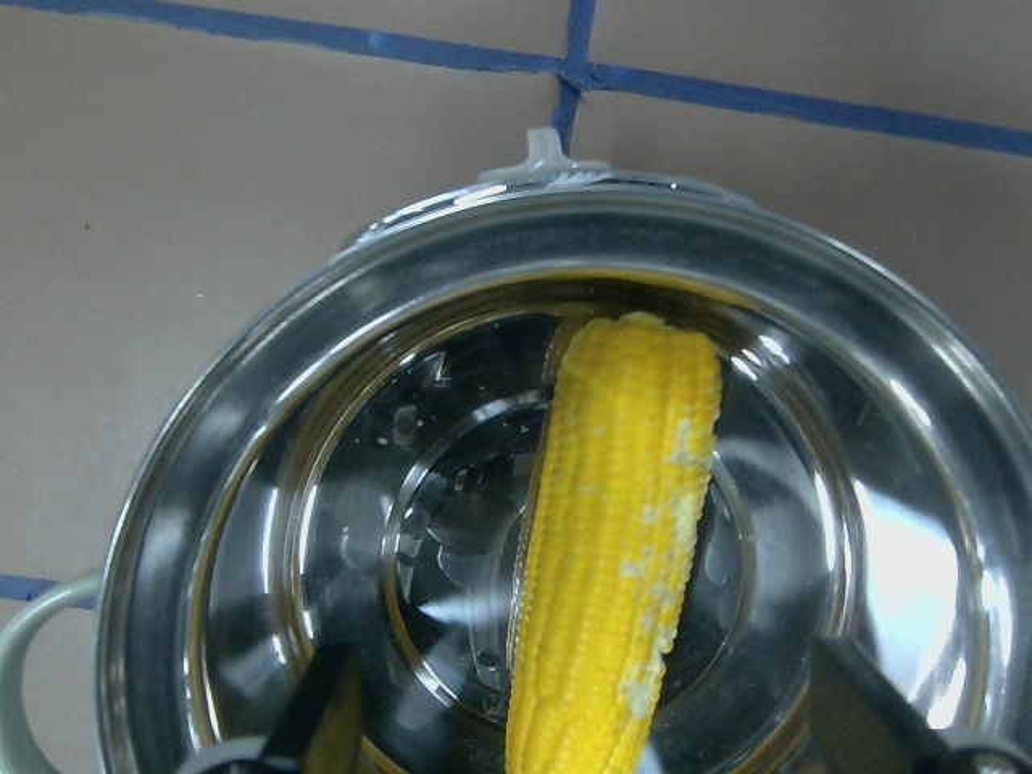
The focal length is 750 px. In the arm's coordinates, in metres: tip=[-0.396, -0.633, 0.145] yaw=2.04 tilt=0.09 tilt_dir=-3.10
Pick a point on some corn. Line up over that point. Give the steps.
Corn: pixel (629, 442)
Spot straight below the gripper: (556, 576)
Offset right in the picture: about 0.021 m
Offset up in the picture: about 0.040 m
Picture right, in the arm's axes = (cos(yaw), sin(yaw)) = (cos(2.04), sin(2.04)) = (-0.452, 0.892)
Picture up, in the arm's axes = (-sin(yaw), cos(yaw)) = (-0.892, -0.452)
Move = offset right * picture right + offset up * picture up = 0.021 * (-0.452, 0.892) + 0.040 * (-0.892, -0.452) = (-0.045, 0.001) m
Goal = tip + move = (-0.396, -0.633) + (-0.045, 0.001) = (-0.441, -0.632) m
Length of the move = sqrt((-0.045)^2 + 0.001^2) = 0.045 m
Lined up before moving (within 0.02 m)? 0.045 >= 0.02, so no
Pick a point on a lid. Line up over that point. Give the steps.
Lid: pixel (331, 491)
Spot straight below the gripper: (556, 576)
Offset right in the picture: about -0.073 m
Offset up in the picture: about 0.022 m
Picture right, in the arm's axes = (cos(yaw), sin(yaw)) = (cos(2.04), sin(2.04)) = (-0.452, 0.892)
Picture up, in the arm's axes = (-sin(yaw), cos(yaw)) = (-0.892, -0.452)
Move = offset right * picture right + offset up * picture up = -0.073 * (-0.452, 0.892) + 0.022 * (-0.892, -0.452) = (0.013, -0.075) m
Goal = tip + move = (-0.396, -0.633) + (0.013, -0.075) = (-0.383, -0.708) m
Length of the move = sqrt(0.013^2 + (-0.075)^2) = 0.076 m
Lined up before moving (within 0.02 m)? 0.076 >= 0.02, so no
